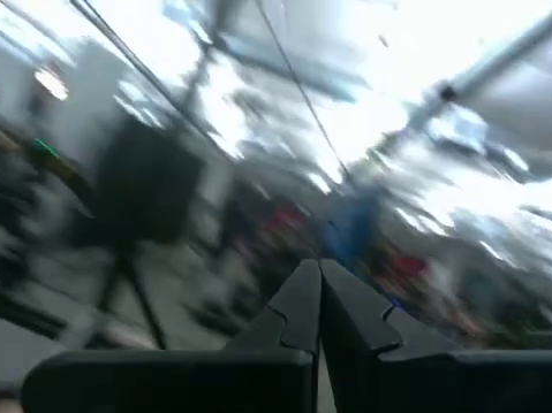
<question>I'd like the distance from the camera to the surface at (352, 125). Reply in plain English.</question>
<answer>Estimated at 4.01 meters.</answer>
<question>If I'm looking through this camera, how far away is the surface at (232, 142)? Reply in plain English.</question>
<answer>Roughly 4.06 meters from the viewpoint.</answer>
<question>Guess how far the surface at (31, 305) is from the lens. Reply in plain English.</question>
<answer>Around 0.92 meters.</answer>
